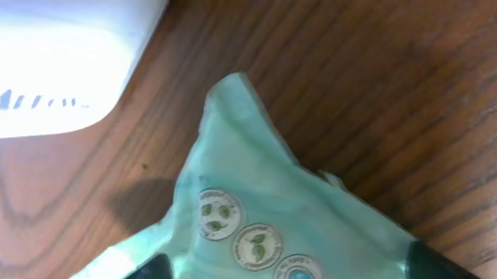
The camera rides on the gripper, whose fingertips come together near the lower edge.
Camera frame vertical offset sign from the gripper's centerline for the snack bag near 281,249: up
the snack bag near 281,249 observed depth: 9cm
